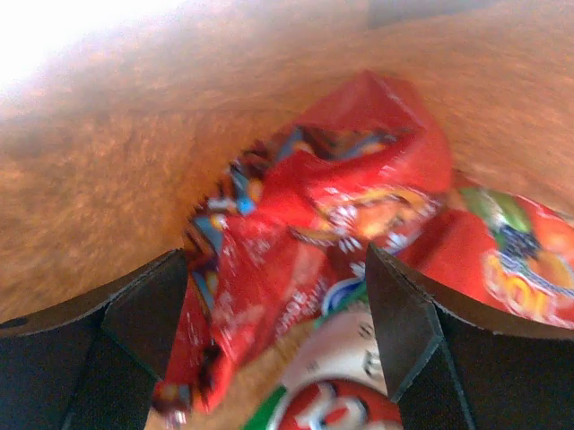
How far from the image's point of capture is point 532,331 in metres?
0.062

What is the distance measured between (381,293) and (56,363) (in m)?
0.096

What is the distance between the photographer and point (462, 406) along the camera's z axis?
0.072 m

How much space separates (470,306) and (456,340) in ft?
0.042

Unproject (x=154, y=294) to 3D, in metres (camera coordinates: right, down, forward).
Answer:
(-0.051, 0.028, 0.129)

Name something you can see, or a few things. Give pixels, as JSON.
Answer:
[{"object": "crumpled red packet", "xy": [332, 207]}]

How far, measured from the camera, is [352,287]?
203 millimetres

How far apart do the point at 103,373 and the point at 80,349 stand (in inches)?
0.59

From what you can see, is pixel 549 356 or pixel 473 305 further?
pixel 473 305

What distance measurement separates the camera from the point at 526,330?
6.4 cm

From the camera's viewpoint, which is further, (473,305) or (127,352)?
(127,352)

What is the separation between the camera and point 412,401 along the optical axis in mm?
96

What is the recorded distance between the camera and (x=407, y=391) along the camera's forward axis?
0.325 ft

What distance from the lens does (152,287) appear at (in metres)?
0.128

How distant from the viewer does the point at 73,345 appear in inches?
3.21

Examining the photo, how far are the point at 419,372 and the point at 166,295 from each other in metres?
0.097

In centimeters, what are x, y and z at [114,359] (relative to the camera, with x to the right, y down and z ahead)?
(-5.2, 4.1, 10.1)
